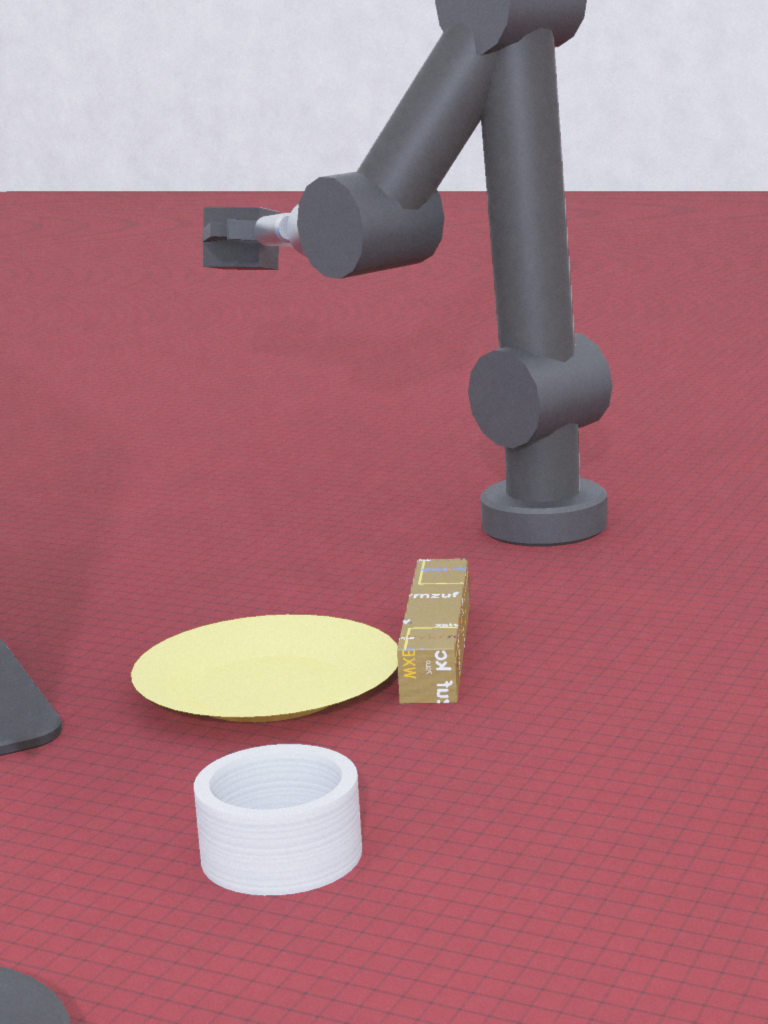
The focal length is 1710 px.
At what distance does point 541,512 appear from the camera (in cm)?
149.1

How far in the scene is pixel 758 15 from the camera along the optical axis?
3722 millimetres

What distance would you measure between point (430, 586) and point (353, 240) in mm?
321

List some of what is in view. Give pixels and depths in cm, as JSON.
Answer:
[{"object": "plate", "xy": [265, 667], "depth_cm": 125.7}]

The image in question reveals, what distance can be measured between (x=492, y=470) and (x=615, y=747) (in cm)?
67.4

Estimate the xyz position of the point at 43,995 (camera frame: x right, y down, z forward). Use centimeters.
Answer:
(-16.3, 23.1, 81.9)

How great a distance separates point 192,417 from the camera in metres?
2.04

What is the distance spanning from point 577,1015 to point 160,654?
1.715 ft

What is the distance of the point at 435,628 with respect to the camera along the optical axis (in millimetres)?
1211

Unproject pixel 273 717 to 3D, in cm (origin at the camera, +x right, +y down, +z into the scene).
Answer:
(-7.5, 13.9, 116.1)

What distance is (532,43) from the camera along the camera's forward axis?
1413 mm

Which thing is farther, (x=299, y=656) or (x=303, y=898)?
(x=299, y=656)

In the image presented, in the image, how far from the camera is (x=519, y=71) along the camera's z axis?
1.42 metres

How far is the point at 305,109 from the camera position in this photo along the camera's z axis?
4.27 m

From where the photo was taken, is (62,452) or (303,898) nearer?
(303,898)

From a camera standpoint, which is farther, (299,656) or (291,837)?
(299,656)

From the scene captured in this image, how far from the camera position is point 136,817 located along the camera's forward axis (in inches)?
41.14

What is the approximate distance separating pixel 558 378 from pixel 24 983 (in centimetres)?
79.4
